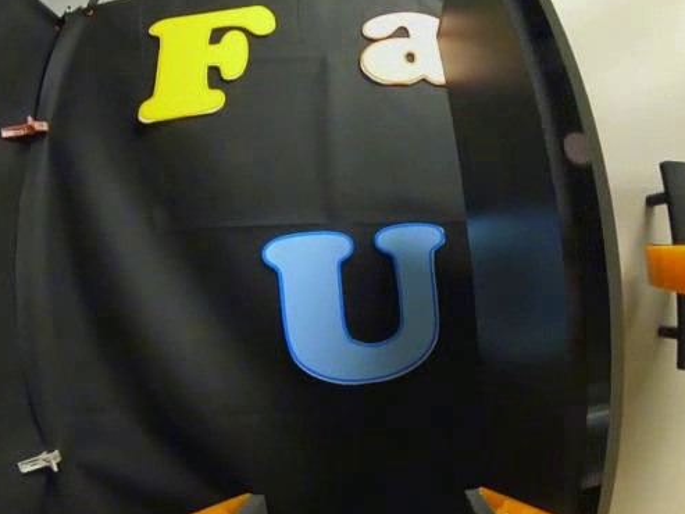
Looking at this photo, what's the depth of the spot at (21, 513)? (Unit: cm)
52.0 centimeters
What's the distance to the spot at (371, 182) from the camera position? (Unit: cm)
85.4 centimeters
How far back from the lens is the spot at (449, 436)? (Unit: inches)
32.0 inches
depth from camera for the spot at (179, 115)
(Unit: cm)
81.2 centimeters
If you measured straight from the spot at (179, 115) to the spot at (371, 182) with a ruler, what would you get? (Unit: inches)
16.4 inches
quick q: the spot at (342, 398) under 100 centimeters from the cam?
yep
